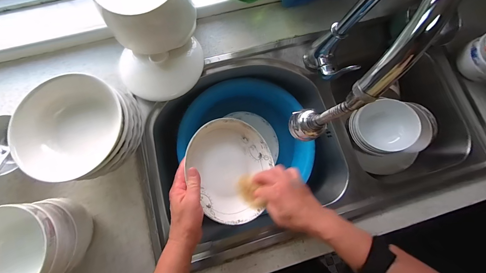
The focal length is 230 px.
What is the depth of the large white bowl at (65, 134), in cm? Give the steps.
Edge pixels: (7, 128), (121, 127)
True span ≈ 18.8 cm
Span in the image = √((121 - 7)² + (128 - 127)²) = 114 px
Distance from the camera = focal length · true span / span in the image = 230 · 18.8 / 114 = 37.9 cm
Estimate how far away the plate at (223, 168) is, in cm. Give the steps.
Edge pixels: (229, 118), (229, 225)
True span ≈ 21.4 cm
Span in the image = 225 - 118 = 107 px
Distance from the camera = focal length · true span / span in the image = 230 · 21.4 / 107 = 46.0 cm
